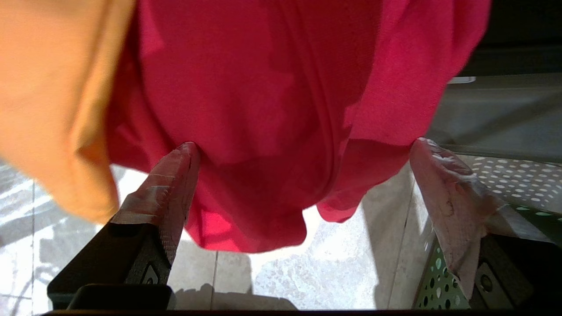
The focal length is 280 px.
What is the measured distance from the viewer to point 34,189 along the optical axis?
477 mm

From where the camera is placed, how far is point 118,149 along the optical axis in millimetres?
112

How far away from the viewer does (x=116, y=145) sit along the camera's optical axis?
111 millimetres

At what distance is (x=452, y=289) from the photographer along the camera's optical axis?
16.81 inches

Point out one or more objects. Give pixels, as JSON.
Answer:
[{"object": "pink-red garment", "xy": [272, 109]}]

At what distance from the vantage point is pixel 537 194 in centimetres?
41.7

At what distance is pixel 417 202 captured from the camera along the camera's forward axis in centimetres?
51.4

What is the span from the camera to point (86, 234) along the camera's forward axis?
49.3 centimetres

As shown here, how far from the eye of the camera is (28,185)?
0.476m

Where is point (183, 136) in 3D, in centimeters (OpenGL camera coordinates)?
(-4.1, 0.9, -11.6)
